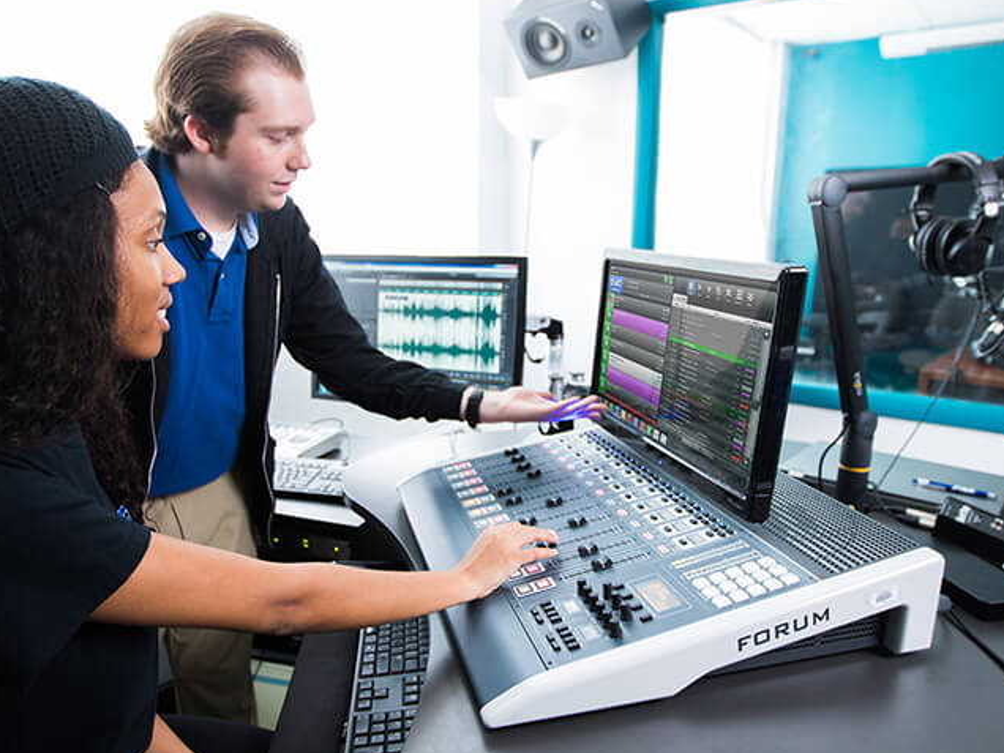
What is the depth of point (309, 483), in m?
1.724
